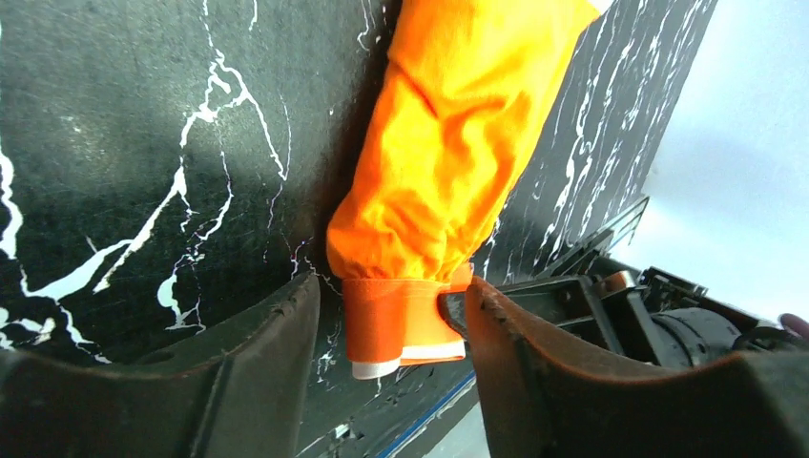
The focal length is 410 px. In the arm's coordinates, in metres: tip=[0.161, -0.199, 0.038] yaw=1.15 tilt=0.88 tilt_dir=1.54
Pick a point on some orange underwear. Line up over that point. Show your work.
Orange underwear: pixel (458, 144)
Going straight down, the gripper lands at: (376, 274)
Gap right in the image ~ 0.036 m
Gap up in the image ~ 0.041 m
Image right, in the arm's axes = (cos(yaw), sin(yaw)) = (cos(1.15), sin(1.15)) = (0.408, 0.913)
Image up, in the arm's axes = (-sin(yaw), cos(yaw)) = (-0.913, 0.408)
Move = gap right * image right + gap up * image up = 0.036 * (0.408, 0.913) + 0.041 * (-0.913, 0.408) = (-0.023, 0.050) m
Target = tip + move = (0.161, -0.199) + (-0.023, 0.050) = (0.138, -0.149) m
Distance to move = sqrt((-0.023)**2 + 0.050**2) = 0.055 m
Lined up before moving (within 0.02 m)? 0.055 >= 0.02, so no
